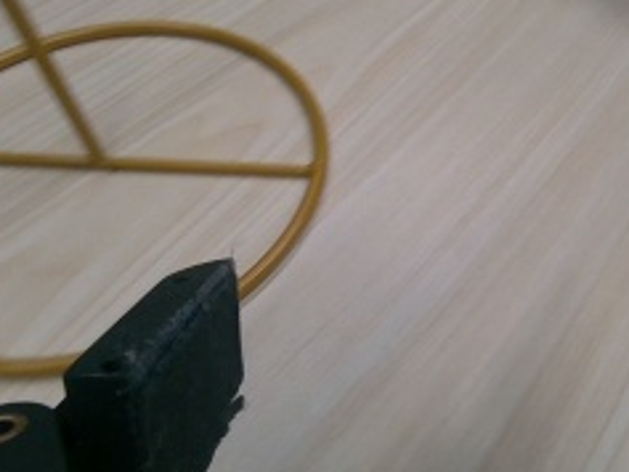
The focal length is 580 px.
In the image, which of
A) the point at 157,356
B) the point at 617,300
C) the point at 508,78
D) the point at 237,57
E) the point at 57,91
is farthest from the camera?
the point at 237,57

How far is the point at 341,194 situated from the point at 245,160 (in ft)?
0.13

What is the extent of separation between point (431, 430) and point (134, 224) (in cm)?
11.7

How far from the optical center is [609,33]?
0.24m

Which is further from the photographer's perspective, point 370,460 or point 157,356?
point 370,460

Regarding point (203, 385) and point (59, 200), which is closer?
point (203, 385)

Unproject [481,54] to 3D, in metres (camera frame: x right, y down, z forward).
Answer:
(0.070, -0.076, 0.235)

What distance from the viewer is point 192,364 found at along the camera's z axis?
7.9 centimetres

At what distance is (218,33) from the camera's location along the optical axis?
25.7 cm

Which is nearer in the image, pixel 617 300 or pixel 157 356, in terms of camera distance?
pixel 157 356

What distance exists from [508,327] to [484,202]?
0.05 metres

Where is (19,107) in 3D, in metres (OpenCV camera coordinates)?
(-0.112, -0.049, 0.242)

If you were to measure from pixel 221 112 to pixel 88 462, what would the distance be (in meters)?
0.18

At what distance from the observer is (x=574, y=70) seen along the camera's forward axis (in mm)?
224

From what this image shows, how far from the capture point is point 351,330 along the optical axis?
167 mm

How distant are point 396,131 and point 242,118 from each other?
59 millimetres

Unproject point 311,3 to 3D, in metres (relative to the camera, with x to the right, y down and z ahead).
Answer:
(0.000, -0.105, 0.267)

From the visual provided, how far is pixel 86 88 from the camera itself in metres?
0.24

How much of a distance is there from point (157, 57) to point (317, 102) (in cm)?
7.4

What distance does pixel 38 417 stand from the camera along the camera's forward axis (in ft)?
0.23

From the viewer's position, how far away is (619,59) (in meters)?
0.23

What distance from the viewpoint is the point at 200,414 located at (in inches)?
3.21

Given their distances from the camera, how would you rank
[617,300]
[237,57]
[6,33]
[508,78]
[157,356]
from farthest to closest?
[6,33] → [237,57] → [508,78] → [617,300] → [157,356]
